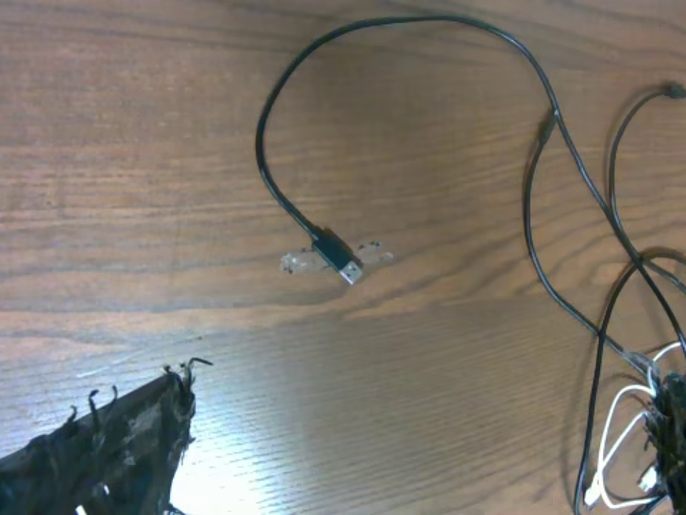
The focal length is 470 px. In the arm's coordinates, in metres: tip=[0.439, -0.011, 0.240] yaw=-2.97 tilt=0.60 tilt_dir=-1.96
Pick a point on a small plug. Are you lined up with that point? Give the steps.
Small plug: pixel (327, 243)
Where the gripper would land if lowered vertically: (292, 326)
Offset right in the image ~ 0.022 m
Offset up in the image ~ 0.059 m
Image right, in the arm's axes = (cos(yaw), sin(yaw)) = (cos(-2.97), sin(-2.97)) = (-0.985, -0.171)
Image up, in the arm's axes = (-sin(yaw), cos(yaw)) = (0.171, -0.985)
Move = offset right * image right + offset up * image up = 0.022 * (-0.985, -0.171) + 0.059 * (0.171, -0.985) = (-0.012, -0.062) m
Target = tip + move = (0.439, -0.011) + (-0.012, -0.062) = (0.427, -0.073) m
Distance to move = sqrt((-0.012)**2 + (-0.062)**2) = 0.063 m
Lined up (within 0.02 m)? 0.063 >= 0.02, so no
